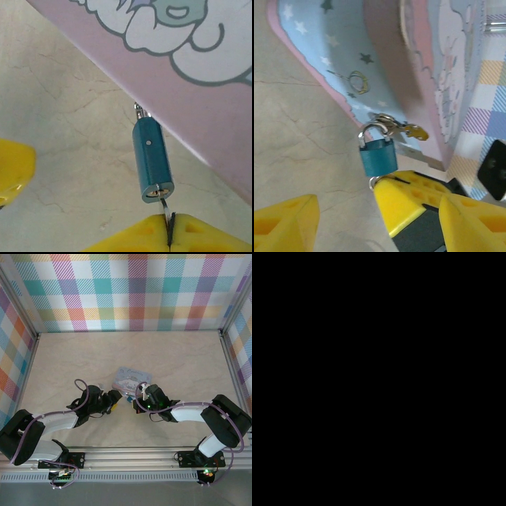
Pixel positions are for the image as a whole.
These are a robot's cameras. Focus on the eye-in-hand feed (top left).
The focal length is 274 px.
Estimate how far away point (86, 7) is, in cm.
7.8
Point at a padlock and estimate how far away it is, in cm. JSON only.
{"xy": [151, 158], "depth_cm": 8.8}
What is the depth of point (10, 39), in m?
0.272
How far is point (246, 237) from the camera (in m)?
0.113
